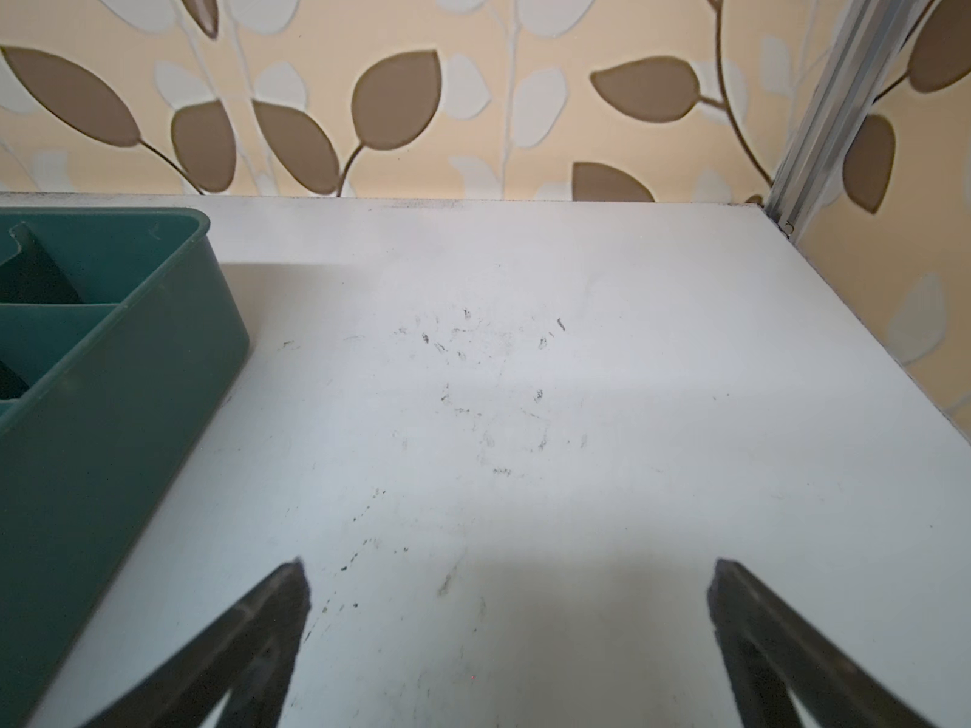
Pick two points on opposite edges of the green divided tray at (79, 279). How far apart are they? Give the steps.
Physical size ≈ 21.2 cm
Opposite edges: (79, 209), (79, 629)
Apparent size = 629 - 209 = 420 px
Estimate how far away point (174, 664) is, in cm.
6.3
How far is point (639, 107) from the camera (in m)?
0.415
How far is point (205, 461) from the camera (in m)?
0.220
